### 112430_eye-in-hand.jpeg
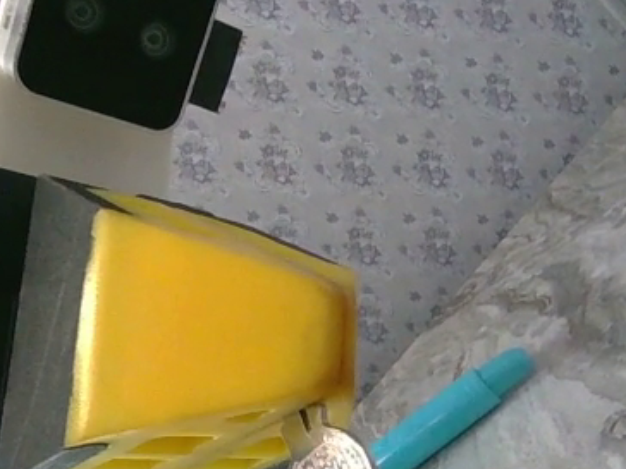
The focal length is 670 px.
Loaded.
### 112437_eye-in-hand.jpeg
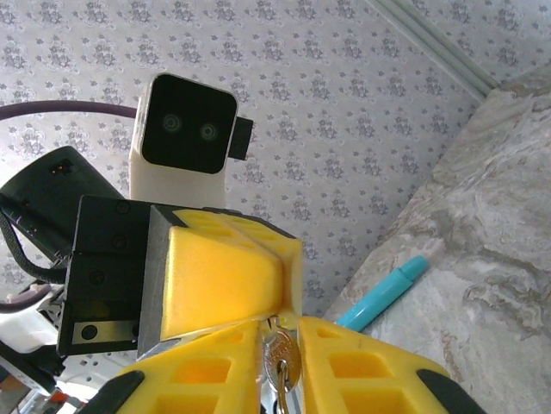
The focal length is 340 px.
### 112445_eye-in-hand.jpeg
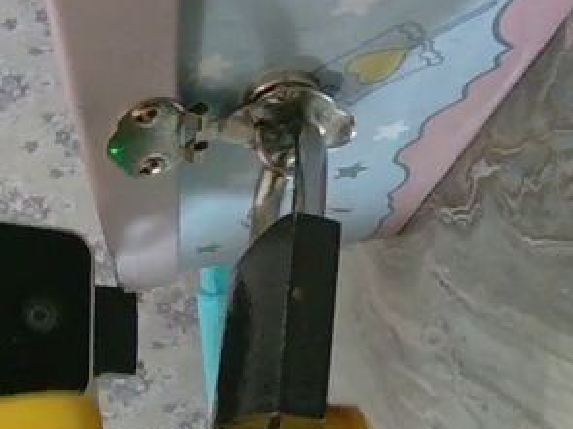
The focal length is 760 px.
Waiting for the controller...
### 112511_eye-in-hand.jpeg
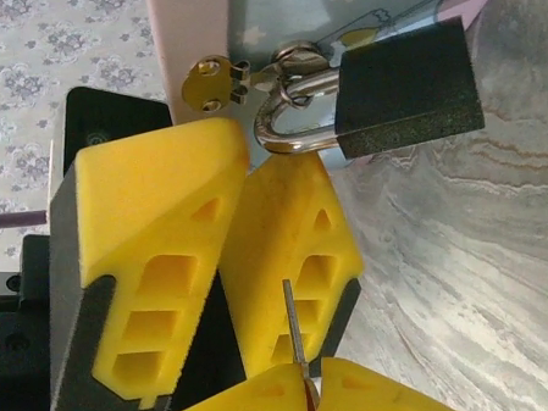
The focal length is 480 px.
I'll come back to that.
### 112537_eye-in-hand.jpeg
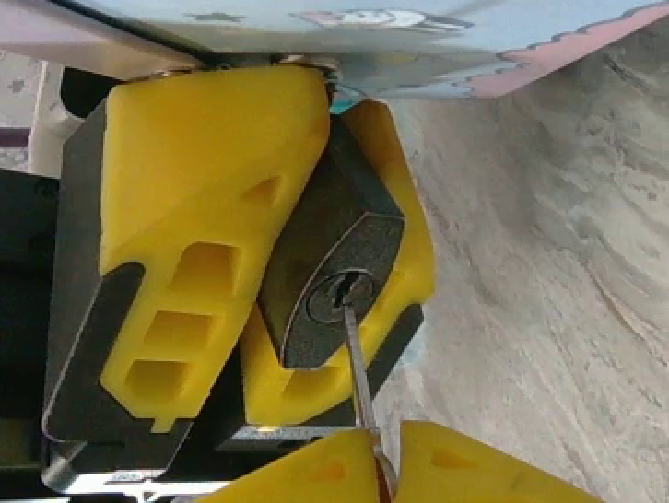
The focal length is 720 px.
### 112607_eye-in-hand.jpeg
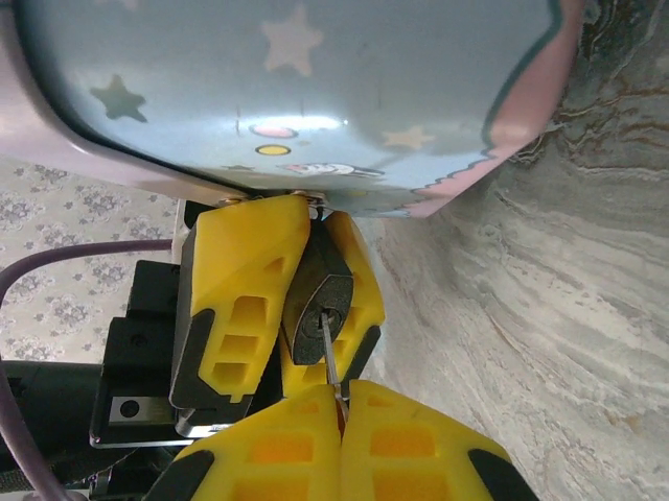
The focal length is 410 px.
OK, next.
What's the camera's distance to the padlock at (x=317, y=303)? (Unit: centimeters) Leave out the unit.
9.4
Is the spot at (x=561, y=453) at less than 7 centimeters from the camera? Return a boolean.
false
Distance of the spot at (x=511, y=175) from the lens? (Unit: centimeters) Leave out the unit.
15.6
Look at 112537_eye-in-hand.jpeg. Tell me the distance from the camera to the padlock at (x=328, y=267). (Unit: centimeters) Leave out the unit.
9.7
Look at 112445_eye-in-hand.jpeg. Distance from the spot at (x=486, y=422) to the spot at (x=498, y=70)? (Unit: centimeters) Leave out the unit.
7.9
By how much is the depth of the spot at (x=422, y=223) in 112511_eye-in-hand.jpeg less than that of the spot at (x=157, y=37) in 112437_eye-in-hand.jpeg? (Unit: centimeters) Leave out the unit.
48.7
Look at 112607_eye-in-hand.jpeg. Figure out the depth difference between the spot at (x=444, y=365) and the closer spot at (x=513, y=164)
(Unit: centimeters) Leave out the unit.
8.7
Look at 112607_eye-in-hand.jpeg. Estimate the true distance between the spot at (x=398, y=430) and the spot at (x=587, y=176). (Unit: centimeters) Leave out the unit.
9.5
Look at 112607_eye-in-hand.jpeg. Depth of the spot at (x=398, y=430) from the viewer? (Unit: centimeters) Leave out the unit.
7.2
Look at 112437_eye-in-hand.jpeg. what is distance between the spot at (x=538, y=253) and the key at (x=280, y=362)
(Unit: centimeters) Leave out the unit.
37.3
